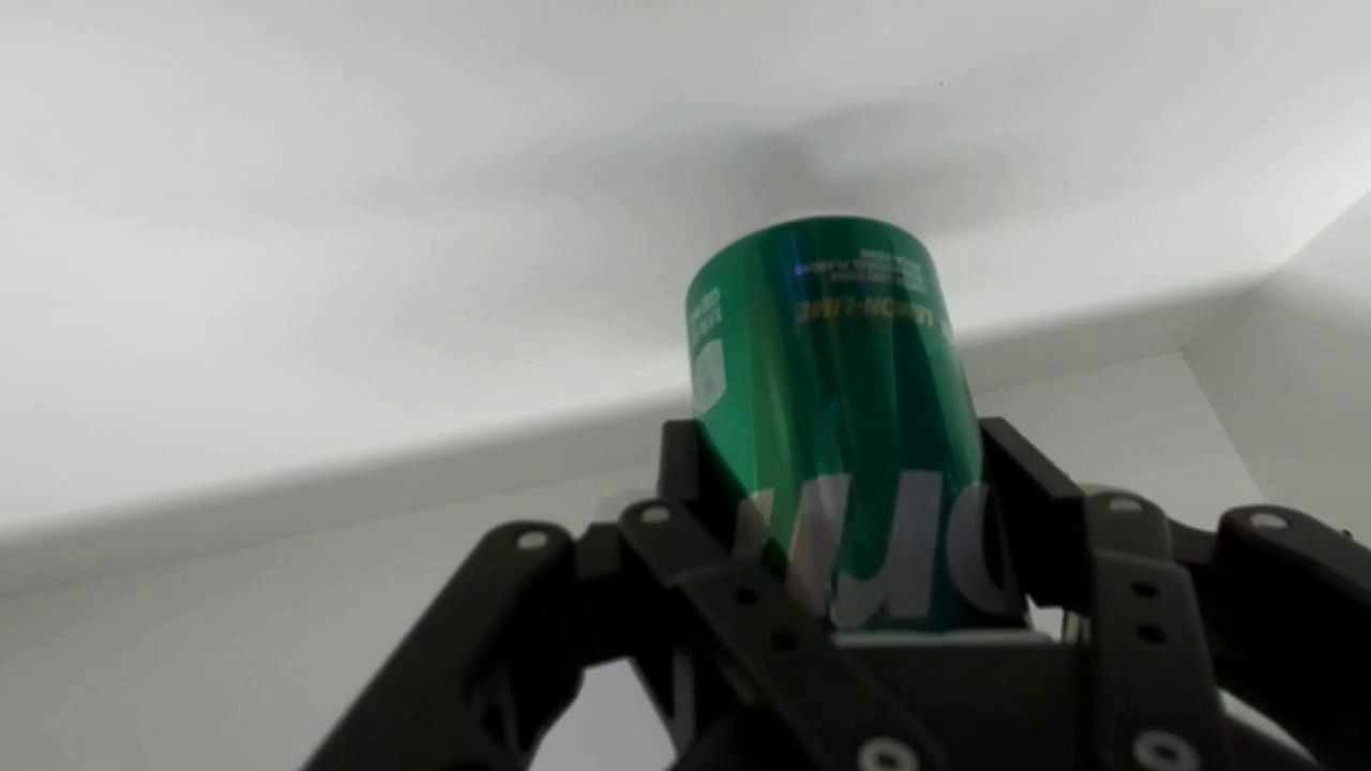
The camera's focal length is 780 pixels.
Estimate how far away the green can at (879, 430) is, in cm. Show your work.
True size ~ 4.8 cm
Edges: (725, 474), (971, 405)
Size in the image = sqrt((971 - 725)**2 + (474 - 405)**2) = 255 px
Depth = focal length * true size / size in the image = 780 * 4.8 / 255 = 14.7 cm
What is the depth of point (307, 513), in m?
0.398
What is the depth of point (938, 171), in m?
0.260
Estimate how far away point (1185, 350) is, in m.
0.457
